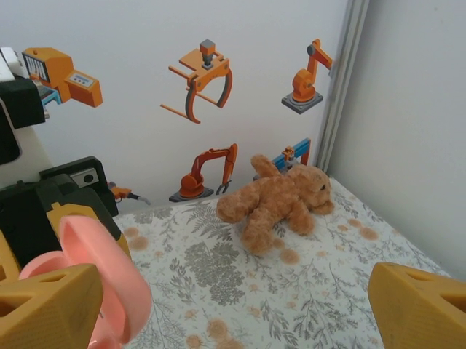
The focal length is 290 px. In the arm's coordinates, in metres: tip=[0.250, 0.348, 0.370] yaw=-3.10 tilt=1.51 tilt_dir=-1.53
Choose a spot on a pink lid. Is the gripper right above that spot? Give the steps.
Pink lid: at (105, 280)
Where the gripper would land: below the image
Offset right in the image ≈ -0.045 m
Offset up in the image ≈ 0.005 m
Image right, in the arm's axes = (cos(yaw), sin(yaw)) = (cos(-3.10), sin(-3.10)) = (-0.999, -0.042)
Image up, in the arm's axes = (-sin(yaw), cos(yaw)) = (0.042, -0.999)
Move = offset right × image right + offset up × image up = -0.045 × (-0.999, -0.042) + 0.005 × (0.042, -0.999) = (0.045, -0.003) m
New position = tip + move = (0.250, 0.348) + (0.045, -0.003) = (0.295, 0.345) m
Distance to move = √(0.045² + (-0.003)²) = 0.045 m
Lined up (within 0.02 m)? 0.045 ≥ 0.02, so no
